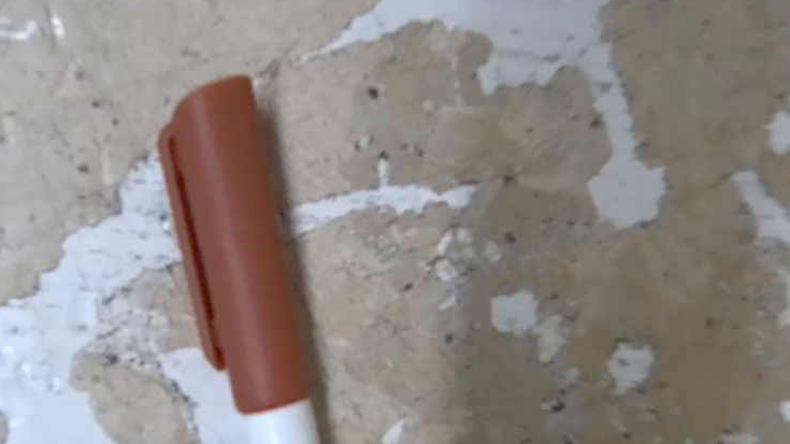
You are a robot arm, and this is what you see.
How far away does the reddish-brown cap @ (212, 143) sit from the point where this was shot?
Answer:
9.7 cm
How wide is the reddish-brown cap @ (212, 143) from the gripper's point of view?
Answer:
1.4 cm
